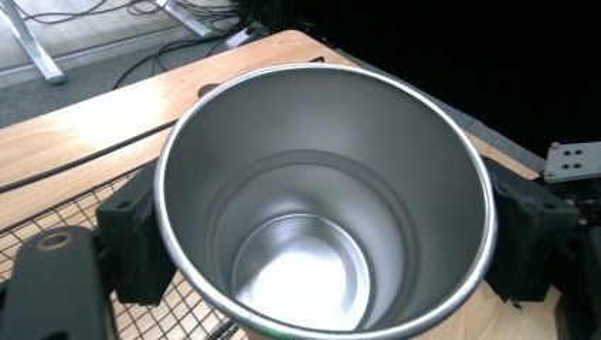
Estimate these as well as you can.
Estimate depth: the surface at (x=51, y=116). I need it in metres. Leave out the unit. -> 0.376
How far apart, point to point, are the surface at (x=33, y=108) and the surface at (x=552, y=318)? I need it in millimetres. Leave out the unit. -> 1682
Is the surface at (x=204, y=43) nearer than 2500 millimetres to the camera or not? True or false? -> True
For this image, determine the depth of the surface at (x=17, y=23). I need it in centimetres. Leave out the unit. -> 145.0
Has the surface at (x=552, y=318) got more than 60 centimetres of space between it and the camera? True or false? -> False
